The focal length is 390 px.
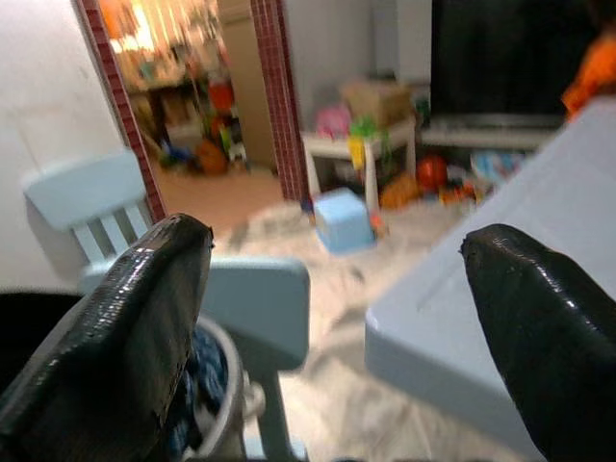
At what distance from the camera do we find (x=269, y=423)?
2.122ft

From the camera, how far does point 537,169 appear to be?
17.82 inches

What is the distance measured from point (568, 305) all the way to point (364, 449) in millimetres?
1033

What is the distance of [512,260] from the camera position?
3.17 inches

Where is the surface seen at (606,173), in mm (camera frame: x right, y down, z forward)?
(326, -58, 421)

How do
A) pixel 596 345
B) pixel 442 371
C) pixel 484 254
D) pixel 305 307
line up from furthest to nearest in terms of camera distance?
pixel 305 307, pixel 442 371, pixel 484 254, pixel 596 345

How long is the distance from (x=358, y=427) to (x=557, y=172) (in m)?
0.822

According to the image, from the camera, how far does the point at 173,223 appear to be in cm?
8.7

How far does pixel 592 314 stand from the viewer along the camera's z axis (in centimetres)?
6.4

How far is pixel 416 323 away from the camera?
243 mm

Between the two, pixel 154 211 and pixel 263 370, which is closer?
pixel 263 370

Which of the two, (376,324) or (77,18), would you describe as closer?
(376,324)

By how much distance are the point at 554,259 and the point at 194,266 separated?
0.076 metres

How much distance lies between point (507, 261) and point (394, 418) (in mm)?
1065

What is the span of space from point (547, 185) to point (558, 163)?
3.21 inches

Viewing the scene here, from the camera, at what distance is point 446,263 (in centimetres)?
29.6

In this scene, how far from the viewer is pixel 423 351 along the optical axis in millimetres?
226

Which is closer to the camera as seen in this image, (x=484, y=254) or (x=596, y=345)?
(x=596, y=345)

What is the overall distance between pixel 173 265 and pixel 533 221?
0.351 meters

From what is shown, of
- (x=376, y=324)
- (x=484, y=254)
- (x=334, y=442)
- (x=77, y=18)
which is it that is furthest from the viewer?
(x=77, y=18)

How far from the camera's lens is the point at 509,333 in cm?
8.3

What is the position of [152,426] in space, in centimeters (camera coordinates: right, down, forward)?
(-2.8, 3.6, 7.1)

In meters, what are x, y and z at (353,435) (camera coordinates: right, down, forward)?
(0.119, 0.530, 0.986)
